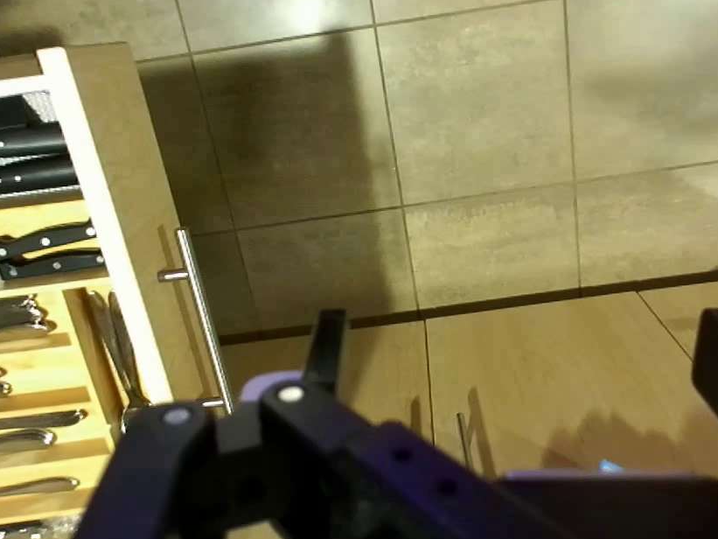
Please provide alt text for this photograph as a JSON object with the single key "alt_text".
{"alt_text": "A view from above of an open kitchen drawer holding knives and cutlery, beside a tiled surface, with dark gripper parts in the foreground."}
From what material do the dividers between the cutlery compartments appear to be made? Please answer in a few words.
Light-coloured wood
does the spot at (x=262, y=503) sit closer to the lens than the bar handle located at (x=204, y=318) does
Return a boolean.
true
How far back from the lens is the drawer located at (x=135, y=169)?
54.2 centimetres
Which of the spot at (x=611, y=294) or the spot at (x=75, y=181) is the shorter distance from the camera?
the spot at (x=75, y=181)
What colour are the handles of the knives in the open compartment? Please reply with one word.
Black
What is the distance between the camera and the spot at (x=307, y=415)?
11.0 centimetres
